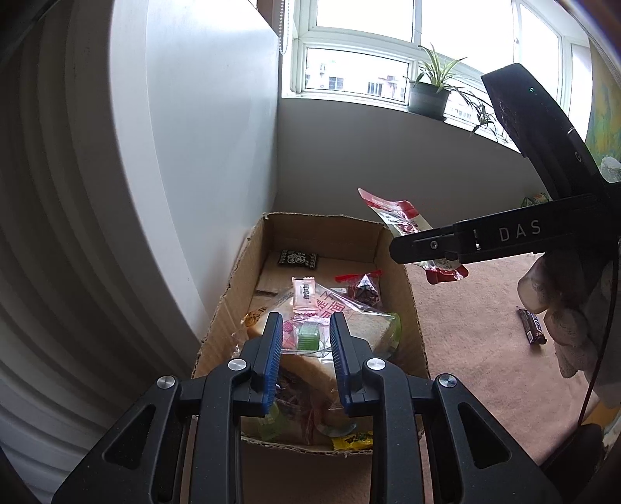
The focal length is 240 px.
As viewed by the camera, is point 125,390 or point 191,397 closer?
point 191,397

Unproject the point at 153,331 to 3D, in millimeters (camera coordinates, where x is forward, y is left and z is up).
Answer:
(194, 151, -73)

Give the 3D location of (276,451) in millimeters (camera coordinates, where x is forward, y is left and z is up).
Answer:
(147, 25, -158)

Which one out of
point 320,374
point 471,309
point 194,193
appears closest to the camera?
point 320,374

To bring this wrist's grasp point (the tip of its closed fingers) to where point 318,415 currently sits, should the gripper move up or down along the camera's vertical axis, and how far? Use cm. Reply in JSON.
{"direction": "down", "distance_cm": 8.7}

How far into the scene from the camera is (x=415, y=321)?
7.31 inches

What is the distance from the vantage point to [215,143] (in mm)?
224

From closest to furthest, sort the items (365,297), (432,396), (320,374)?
(432,396) < (320,374) < (365,297)

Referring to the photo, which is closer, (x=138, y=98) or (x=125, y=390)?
(x=138, y=98)

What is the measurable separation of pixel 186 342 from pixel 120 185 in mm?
156

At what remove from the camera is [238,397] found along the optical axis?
0.066 meters

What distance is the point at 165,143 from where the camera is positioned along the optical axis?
129mm

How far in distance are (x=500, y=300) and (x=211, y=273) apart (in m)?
0.412

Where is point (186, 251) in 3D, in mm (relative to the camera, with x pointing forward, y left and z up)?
(183, 101, 5)

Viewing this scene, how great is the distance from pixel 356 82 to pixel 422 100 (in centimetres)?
77.5

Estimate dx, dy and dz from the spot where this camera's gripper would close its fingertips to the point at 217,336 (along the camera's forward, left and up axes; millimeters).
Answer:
(47, 72, -29)

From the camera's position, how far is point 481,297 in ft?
0.932

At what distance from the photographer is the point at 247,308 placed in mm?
251

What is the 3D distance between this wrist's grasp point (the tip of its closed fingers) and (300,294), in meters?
0.083

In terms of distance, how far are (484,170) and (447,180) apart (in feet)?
0.601

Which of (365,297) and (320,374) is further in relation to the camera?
(365,297)

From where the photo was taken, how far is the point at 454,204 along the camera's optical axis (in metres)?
0.788

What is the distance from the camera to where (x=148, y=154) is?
0.108 meters

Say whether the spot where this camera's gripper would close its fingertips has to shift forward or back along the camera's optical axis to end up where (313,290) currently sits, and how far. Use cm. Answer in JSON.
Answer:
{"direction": "forward", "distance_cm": 8.9}

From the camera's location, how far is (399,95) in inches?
45.88

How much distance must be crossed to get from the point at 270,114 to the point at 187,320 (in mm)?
542
